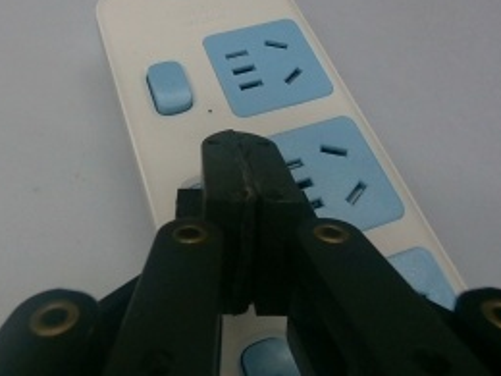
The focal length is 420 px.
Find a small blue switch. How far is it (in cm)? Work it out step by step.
Location: (168, 83)
Endpoints: (150, 94), (187, 82)
Apparent size = √((187 - 150)² + (94 - 82)²) = 39 px
Actual size ≈ 1.2 cm
Distance from the camera = focal length · actual size / apparent size = 420 · 1.2 / 39 = 12.9 cm
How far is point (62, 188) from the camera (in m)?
0.145
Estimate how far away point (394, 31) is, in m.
0.187
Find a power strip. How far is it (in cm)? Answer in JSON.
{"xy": [222, 66], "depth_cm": 13.5}
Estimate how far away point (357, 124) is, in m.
0.127
